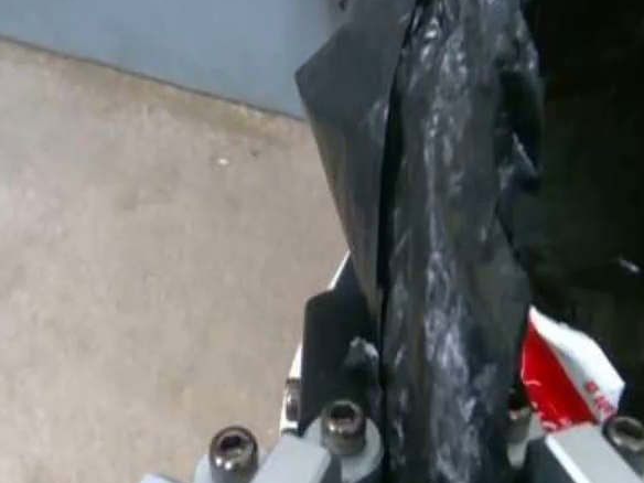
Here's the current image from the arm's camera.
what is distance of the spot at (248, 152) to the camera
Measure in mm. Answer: 520 millimeters.
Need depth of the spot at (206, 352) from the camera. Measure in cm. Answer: 42.9 centimeters.
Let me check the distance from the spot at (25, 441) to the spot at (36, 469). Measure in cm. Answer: 2.1 centimeters.
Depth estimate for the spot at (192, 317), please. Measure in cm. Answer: 44.5 centimeters.
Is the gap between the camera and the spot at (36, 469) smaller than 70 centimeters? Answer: Yes.
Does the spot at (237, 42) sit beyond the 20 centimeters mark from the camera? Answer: Yes.
